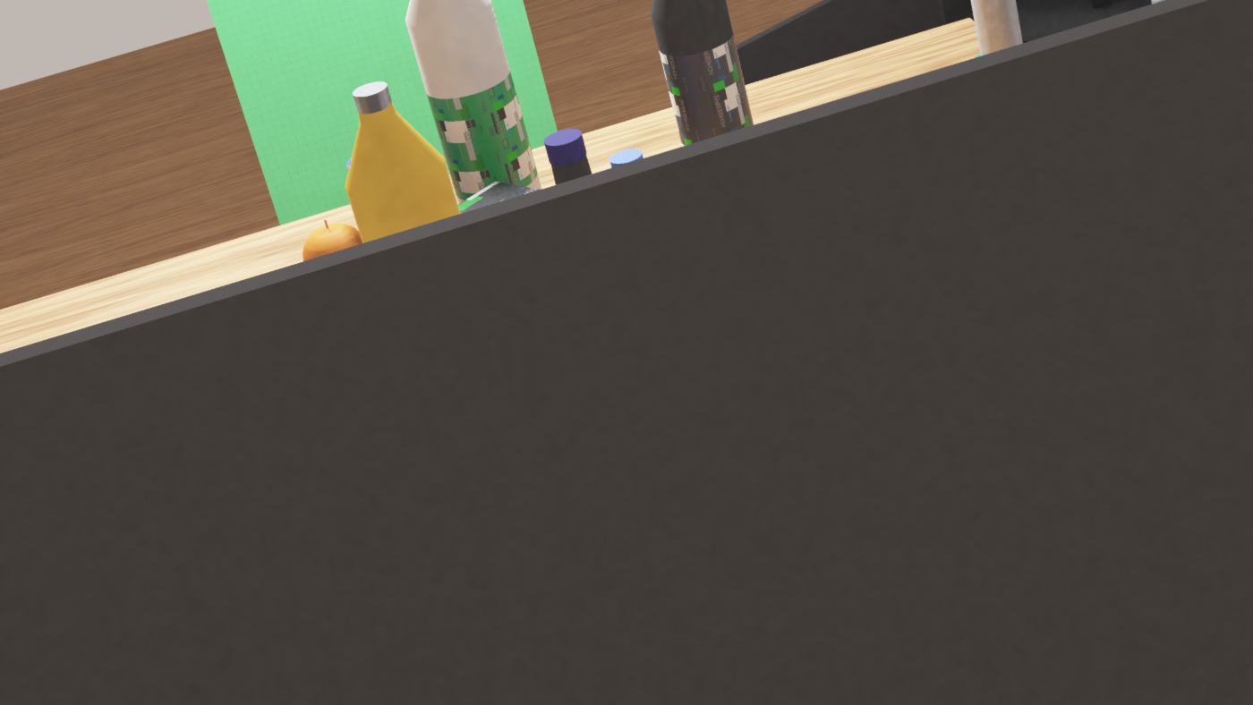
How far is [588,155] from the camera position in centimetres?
262.3

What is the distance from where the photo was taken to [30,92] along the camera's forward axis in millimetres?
6372

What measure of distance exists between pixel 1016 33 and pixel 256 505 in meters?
1.227

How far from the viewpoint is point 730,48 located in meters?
2.405

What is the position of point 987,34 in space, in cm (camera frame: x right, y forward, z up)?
(36.8, 246.7, 32.4)

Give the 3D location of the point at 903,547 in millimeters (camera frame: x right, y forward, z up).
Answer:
(184, 1614, -130)

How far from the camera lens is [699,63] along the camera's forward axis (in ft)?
7.847

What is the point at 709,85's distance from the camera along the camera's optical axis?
2.403 meters

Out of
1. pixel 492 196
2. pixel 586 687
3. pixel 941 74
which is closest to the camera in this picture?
pixel 941 74

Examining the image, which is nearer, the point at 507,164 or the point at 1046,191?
the point at 1046,191

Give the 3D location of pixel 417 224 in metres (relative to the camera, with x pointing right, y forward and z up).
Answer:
(-0.176, 2.040, 0.108)

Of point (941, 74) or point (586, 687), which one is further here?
point (586, 687)

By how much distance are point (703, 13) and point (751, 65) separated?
105.8 centimetres

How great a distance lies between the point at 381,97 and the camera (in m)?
2.020

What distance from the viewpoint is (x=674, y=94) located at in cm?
242.5

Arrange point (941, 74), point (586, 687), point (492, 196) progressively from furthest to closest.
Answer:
point (492, 196)
point (586, 687)
point (941, 74)

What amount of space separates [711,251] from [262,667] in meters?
0.392

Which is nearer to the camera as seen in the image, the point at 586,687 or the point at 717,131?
the point at 586,687

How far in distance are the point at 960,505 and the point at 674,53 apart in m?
0.897

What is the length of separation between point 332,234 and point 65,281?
286.1cm

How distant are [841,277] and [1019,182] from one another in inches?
4.99

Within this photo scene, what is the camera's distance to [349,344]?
4.823ft

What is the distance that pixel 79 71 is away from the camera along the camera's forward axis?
6439 mm
